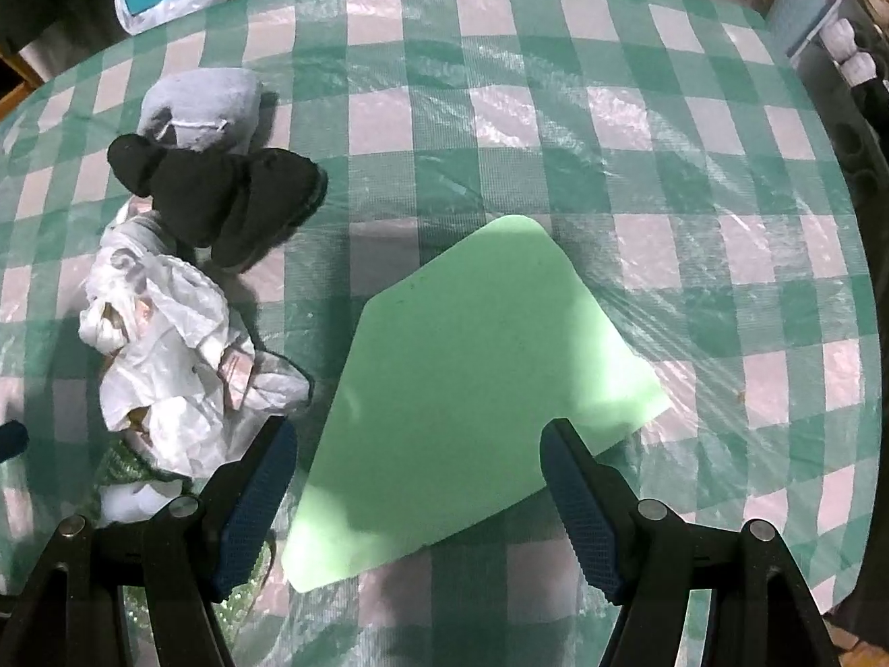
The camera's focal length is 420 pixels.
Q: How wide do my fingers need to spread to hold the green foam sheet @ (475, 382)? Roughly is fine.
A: about 10 centimetres
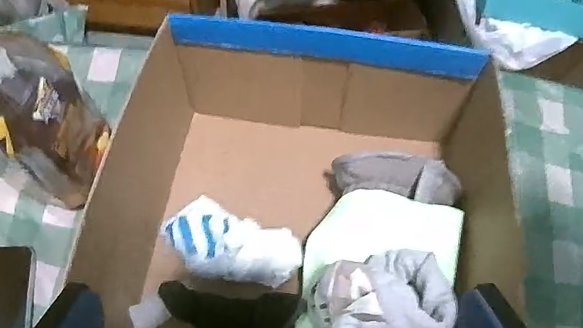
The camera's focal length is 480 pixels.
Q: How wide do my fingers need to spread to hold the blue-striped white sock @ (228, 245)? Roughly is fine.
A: about 4 centimetres
